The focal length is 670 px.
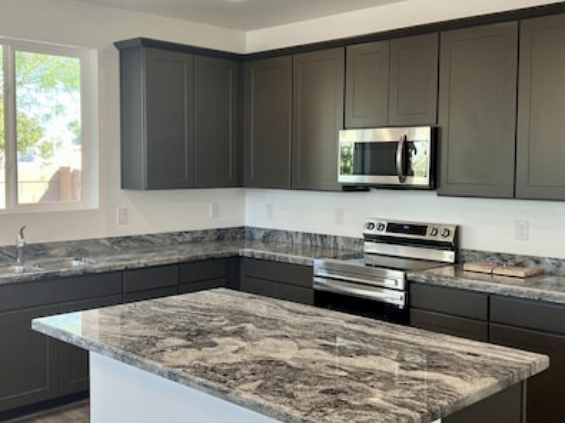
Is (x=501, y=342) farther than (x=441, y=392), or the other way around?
(x=501, y=342)

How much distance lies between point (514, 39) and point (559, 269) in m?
1.32

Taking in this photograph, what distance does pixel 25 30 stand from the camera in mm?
4276

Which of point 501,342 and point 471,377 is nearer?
point 471,377

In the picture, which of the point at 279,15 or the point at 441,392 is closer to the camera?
the point at 441,392

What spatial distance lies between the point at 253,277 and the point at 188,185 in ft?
2.73

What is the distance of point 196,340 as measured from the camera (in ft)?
7.67

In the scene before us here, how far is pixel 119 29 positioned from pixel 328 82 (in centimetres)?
153

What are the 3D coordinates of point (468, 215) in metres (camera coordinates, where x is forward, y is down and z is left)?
(4.28, 0.02, -1.18)

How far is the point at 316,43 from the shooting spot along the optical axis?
4708 millimetres

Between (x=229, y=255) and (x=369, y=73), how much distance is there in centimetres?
162

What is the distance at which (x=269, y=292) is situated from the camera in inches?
188

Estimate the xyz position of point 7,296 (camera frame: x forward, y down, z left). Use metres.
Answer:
(3.76, 0.47, 1.53)

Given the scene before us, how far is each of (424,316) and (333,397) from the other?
7.20 feet

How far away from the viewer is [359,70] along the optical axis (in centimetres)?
446

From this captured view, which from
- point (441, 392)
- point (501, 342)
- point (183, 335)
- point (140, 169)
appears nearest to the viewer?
point (441, 392)

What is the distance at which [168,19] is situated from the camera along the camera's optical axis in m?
5.06

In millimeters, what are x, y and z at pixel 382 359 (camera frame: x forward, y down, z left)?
(2126, 464, -314)

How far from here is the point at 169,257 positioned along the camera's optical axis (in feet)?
14.8

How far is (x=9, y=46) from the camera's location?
4309mm

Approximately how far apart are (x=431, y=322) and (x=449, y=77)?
143cm

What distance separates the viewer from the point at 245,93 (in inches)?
206

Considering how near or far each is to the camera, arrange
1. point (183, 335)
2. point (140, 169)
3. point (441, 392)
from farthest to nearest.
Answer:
point (140, 169)
point (183, 335)
point (441, 392)
